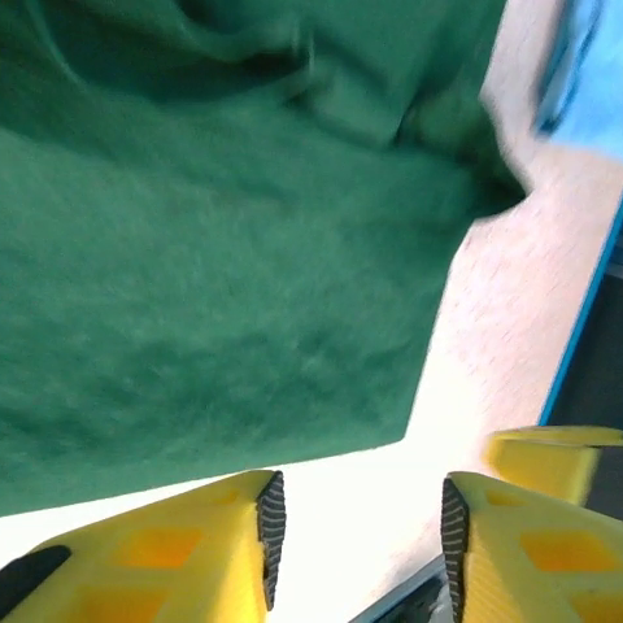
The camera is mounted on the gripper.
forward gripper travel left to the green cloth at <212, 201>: 12.4 centimetres
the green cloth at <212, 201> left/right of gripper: left
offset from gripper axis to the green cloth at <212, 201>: 5.8 centimetres to the left; 2.2 centimetres up
